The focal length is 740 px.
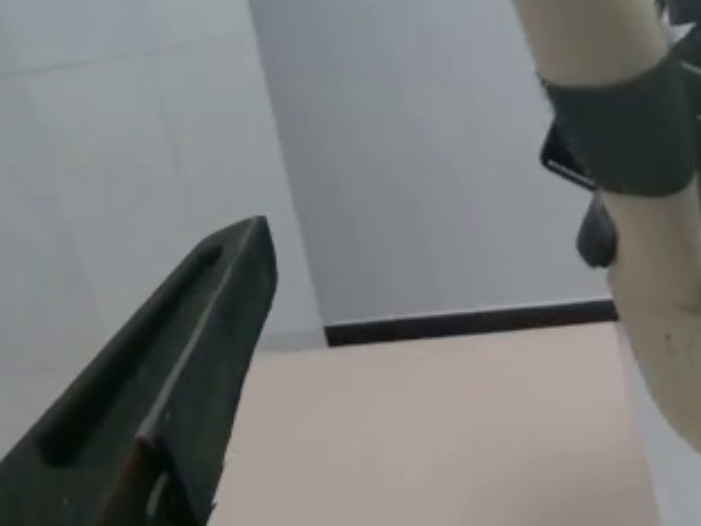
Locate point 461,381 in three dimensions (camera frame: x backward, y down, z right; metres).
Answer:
(-0.795, 0.131, 0.123)

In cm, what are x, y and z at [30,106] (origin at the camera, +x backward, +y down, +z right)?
(-82.5, -16.0, -32.3)

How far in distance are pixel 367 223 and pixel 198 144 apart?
2.199 ft

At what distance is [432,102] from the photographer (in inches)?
68.67

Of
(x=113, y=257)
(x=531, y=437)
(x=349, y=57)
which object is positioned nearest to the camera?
(x=531, y=437)

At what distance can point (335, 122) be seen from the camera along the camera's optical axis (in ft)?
5.847

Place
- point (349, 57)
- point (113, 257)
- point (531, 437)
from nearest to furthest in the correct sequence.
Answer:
point (531, 437)
point (113, 257)
point (349, 57)

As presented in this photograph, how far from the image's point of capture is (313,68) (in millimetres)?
1722

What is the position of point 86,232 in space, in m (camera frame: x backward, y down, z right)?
(-0.904, -0.034, -0.295)

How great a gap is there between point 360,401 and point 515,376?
170mm

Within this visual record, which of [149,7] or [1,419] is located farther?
[149,7]

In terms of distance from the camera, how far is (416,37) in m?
1.669

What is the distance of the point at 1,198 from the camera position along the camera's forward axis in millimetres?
781

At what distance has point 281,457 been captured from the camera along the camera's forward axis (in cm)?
72.7

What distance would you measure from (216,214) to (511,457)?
2.304ft

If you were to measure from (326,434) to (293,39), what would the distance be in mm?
1163

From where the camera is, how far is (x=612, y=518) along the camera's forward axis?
1.756ft

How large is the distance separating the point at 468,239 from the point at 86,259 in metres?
1.050

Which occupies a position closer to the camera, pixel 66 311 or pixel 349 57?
pixel 66 311

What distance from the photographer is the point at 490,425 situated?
2.291 feet

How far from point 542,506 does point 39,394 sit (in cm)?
52.3

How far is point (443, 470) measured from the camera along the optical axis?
25.39 inches

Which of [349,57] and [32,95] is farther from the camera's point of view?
[349,57]
